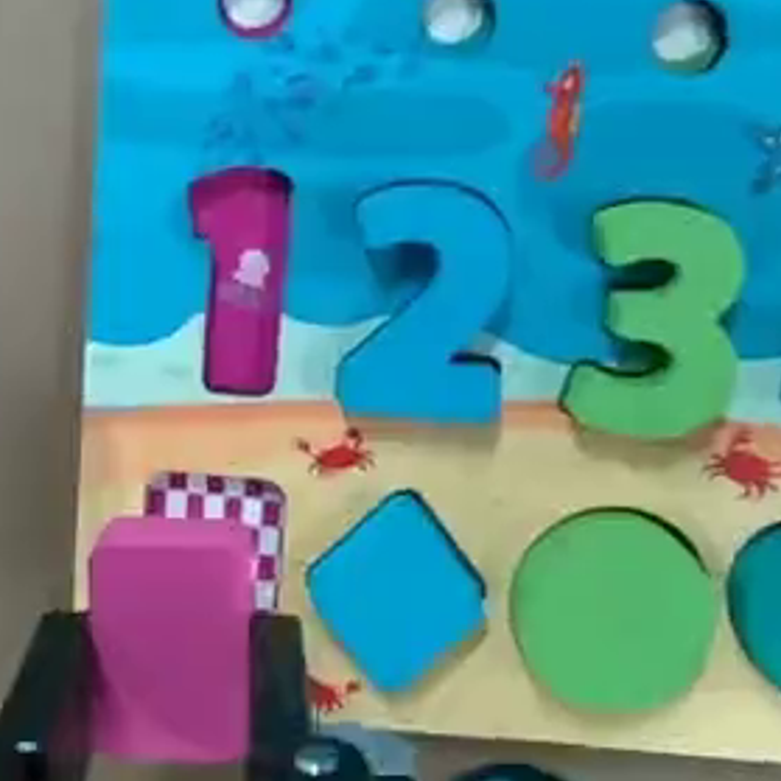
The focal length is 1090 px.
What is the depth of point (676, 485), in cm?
18.7
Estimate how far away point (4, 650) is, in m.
0.200
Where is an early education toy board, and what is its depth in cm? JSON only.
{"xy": [608, 236], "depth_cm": 17.7}
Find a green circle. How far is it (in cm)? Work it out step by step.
Position in the image: (614, 600)
Endpoints: (510, 611), (718, 611)
Size in pixels = 718 − 510 = 208 px
Actual size ≈ 3.5 cm
Distance = focal length × actual size / size in pixels = 1090 × 3.5 / 208 = 18.3 cm
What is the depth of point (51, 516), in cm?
19.6
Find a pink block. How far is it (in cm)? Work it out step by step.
Position in the image: (166, 578)
Endpoints: (172, 522), (172, 760)
Size in pixels = 760 − 522 = 238 px
Actual size ≈ 3.3 cm
Distance = focal length × actual size / size in pixels = 1090 × 3.3 / 238 = 15.1 cm
